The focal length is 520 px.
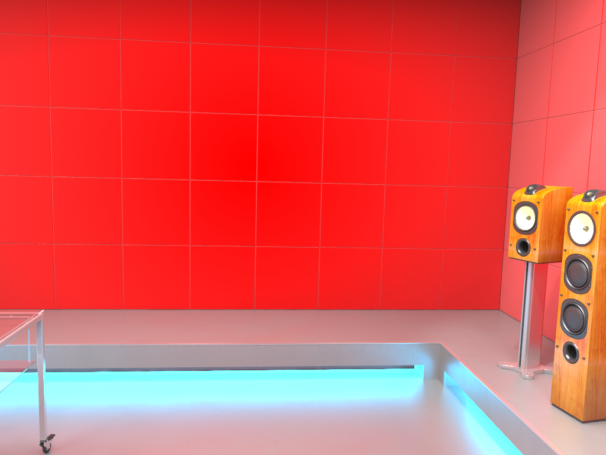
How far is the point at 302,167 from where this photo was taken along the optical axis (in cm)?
402

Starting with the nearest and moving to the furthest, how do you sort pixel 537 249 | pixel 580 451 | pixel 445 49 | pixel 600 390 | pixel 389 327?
pixel 580 451, pixel 600 390, pixel 537 249, pixel 389 327, pixel 445 49

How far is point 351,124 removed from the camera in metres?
4.01

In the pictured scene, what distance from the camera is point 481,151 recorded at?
4137mm

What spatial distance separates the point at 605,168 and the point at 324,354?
2.01 m

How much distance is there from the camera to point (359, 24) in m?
3.94

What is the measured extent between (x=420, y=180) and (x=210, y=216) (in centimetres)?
166

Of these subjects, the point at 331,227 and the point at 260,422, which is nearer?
the point at 260,422

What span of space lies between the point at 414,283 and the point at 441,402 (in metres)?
1.24

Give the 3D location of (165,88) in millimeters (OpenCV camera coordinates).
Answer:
(-1007, -1020, 3859)

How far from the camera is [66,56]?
3.77 m

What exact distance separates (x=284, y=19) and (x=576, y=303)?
2.77 metres

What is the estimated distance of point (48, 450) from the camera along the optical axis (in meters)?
2.47

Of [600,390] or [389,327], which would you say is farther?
[389,327]

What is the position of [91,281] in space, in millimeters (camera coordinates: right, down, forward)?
(-1599, 405, 3968)

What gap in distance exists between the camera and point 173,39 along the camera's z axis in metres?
3.82

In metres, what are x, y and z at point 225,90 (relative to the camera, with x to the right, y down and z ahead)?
(-0.57, -1.02, 3.90)

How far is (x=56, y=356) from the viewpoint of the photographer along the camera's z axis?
321cm

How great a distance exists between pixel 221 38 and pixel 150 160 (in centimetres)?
104

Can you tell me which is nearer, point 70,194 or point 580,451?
point 580,451

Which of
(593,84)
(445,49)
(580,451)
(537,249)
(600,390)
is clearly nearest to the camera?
(580,451)

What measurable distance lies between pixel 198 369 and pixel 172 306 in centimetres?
71

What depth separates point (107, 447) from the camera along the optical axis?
2532 millimetres
